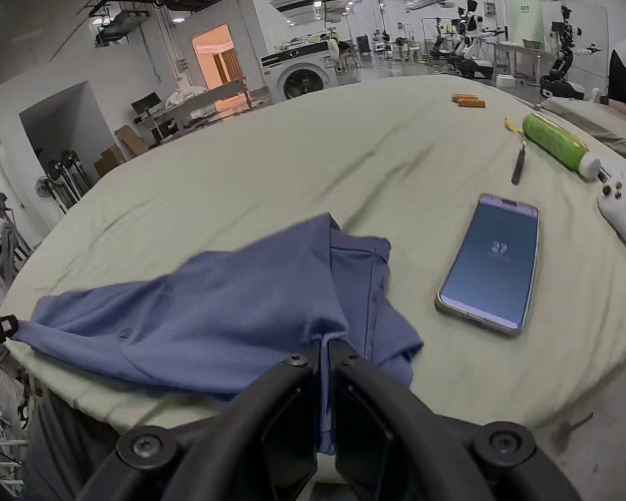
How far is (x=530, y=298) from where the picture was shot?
0.14 m

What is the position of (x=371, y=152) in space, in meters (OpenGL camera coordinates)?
(0.096, 0.162, -0.382)

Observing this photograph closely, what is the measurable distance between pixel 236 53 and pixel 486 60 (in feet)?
20.10

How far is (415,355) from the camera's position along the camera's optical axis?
0.16 meters

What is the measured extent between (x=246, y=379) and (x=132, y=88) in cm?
726.8

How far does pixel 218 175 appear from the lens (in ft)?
1.60

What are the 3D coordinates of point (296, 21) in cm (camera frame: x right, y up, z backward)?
(-62.2, 667.5, -519.0)

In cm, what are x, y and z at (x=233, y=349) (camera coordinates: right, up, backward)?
(-6.7, -8.3, -19.3)

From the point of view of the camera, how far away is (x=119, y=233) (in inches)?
17.48

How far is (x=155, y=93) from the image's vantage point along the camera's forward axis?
4.59 m

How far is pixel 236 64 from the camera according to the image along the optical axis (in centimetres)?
546.2

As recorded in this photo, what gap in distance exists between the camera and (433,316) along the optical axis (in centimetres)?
16.9

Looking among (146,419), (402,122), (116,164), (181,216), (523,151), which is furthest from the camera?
(116,164)

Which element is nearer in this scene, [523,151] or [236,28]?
[523,151]

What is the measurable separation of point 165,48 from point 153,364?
7618mm

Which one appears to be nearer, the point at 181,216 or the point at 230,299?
the point at 230,299

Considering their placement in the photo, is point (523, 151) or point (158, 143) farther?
point (158, 143)

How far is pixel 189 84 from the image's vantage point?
5.38 meters

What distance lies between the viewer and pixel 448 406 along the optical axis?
0.12 meters

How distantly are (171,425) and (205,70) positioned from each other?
7980mm

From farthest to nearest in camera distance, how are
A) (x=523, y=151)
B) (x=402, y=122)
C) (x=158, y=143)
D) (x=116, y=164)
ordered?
1. (x=158, y=143)
2. (x=116, y=164)
3. (x=402, y=122)
4. (x=523, y=151)

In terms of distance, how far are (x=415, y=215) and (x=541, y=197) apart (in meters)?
0.17

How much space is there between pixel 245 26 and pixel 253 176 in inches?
284.86
